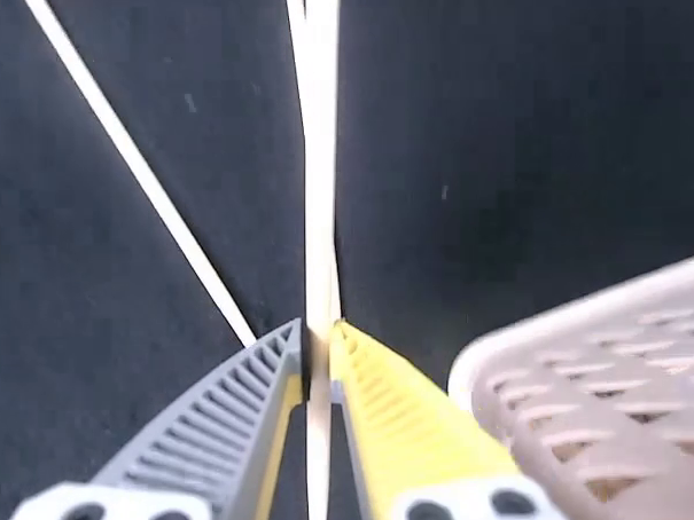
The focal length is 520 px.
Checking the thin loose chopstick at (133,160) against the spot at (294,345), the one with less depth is the spot at (294,345).
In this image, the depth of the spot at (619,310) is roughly 7.2in.
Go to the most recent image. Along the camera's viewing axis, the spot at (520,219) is 7.4in out.
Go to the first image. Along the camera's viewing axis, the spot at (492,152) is 7.5in out.
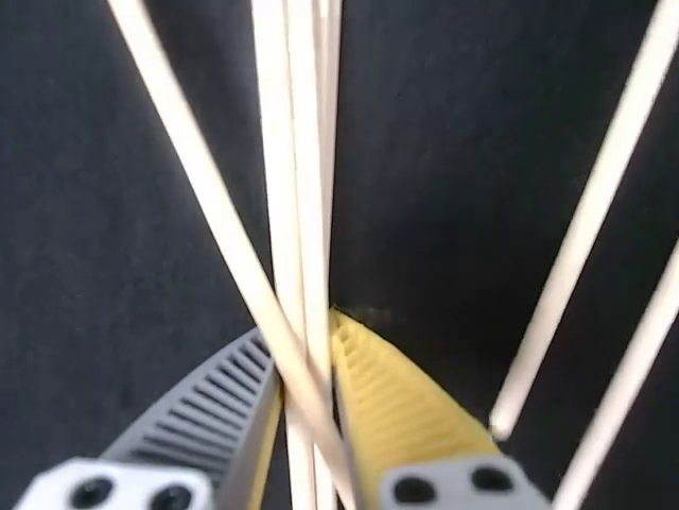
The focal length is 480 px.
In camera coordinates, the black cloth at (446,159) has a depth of 4.3in.
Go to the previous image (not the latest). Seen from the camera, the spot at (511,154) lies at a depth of 7.5in.
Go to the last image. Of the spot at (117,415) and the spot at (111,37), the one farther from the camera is the spot at (117,415).
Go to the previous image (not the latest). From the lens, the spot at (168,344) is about 7.7in away.
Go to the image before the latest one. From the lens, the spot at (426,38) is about 7.6in away.
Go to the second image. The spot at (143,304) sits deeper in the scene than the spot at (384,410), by 1.1in.
